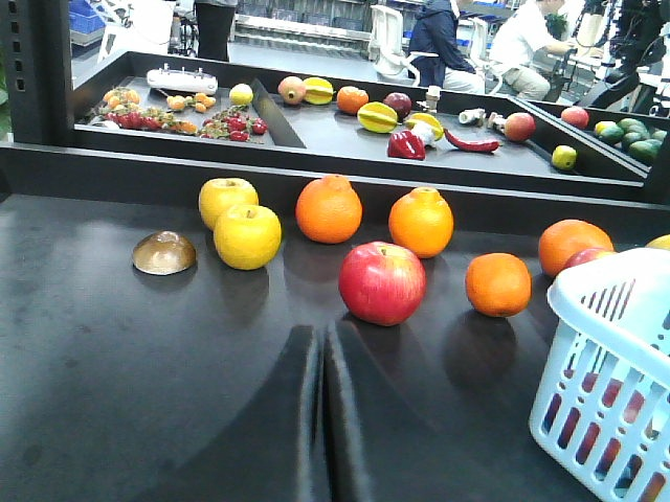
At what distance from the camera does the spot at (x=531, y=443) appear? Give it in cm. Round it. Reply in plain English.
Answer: The depth of the spot at (x=531, y=443) is 46 centimetres.
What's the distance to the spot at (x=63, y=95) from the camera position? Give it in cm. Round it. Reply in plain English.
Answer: From where the picture was taken, the spot at (x=63, y=95) is about 76 centimetres away.
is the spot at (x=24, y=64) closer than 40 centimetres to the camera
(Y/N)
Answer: N
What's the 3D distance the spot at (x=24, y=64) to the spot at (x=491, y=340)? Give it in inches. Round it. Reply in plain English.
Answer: The segment joining the spot at (x=24, y=64) and the spot at (x=491, y=340) has a length of 27 inches.
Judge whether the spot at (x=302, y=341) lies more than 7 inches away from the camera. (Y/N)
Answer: N
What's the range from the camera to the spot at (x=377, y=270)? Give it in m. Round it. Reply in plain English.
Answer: The depth of the spot at (x=377, y=270) is 0.55 metres.
